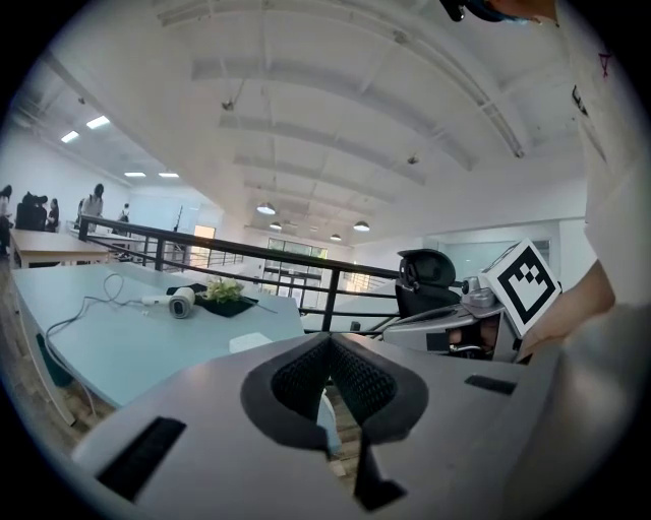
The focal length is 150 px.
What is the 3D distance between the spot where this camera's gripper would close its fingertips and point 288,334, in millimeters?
410

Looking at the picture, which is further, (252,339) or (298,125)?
(298,125)

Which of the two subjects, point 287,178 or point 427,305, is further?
point 287,178

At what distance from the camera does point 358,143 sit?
2.968 meters

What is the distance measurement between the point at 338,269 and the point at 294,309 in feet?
1.824

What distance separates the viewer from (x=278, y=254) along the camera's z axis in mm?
1045

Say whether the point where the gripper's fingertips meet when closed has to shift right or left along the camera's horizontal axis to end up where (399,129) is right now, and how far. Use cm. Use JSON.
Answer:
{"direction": "right", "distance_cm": 136.4}

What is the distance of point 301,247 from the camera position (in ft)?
21.500

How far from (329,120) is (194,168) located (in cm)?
295.6

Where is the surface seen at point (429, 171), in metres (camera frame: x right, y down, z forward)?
(2.583, -2.202, 3.162)

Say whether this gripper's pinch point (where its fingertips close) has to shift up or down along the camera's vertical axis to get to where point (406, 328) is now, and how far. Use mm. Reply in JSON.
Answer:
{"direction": "down", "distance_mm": 25}

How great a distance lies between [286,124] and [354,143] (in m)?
1.562

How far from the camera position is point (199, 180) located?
8.889 feet

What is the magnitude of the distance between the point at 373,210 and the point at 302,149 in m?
3.531

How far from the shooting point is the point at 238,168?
3.947 meters

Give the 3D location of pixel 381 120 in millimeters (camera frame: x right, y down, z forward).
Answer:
(1002, -2542, 2177)

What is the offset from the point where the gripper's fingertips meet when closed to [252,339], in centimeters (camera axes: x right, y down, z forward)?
(-18.9, 14.6, 21.6)

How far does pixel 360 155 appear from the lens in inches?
128.04

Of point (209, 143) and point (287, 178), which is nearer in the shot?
point (209, 143)

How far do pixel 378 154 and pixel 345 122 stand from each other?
3.808 feet

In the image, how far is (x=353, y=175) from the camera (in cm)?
408.3

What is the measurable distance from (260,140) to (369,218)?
15.425 feet

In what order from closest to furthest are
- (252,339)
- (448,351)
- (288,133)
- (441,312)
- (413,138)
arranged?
1. (448,351)
2. (441,312)
3. (252,339)
4. (413,138)
5. (288,133)

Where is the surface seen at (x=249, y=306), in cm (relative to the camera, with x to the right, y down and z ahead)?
(-32.9, 20.5, 59.6)

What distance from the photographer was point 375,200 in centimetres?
503.1

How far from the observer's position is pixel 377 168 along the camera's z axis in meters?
3.602

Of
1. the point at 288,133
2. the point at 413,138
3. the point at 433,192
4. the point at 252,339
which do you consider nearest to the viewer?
the point at 252,339
